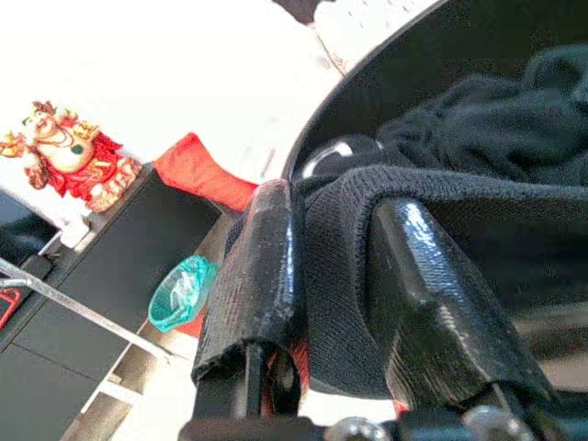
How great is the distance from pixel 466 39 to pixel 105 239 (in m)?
1.06

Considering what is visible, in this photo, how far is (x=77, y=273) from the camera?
101.2 centimetres

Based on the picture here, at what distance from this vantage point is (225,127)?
79.7cm

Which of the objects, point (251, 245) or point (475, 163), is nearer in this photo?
point (251, 245)

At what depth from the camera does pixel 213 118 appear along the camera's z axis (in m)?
0.81

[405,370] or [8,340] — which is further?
[8,340]

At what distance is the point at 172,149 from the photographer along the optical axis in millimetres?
877

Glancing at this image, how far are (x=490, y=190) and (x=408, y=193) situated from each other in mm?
20

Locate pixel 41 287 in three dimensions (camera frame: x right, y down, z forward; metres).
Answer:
(-0.557, 0.154, 0.814)

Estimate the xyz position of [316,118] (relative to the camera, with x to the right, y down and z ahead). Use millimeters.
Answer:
(17, -77, 287)

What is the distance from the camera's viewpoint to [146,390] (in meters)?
1.25

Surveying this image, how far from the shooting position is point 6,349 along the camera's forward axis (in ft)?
3.29

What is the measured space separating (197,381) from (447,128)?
16.7cm

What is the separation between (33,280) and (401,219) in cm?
94.8

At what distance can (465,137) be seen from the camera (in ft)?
0.55

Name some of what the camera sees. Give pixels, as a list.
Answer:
- black garment (335, 277)

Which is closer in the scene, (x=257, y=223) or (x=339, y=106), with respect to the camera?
(x=257, y=223)

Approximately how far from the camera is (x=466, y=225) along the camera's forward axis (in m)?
0.08
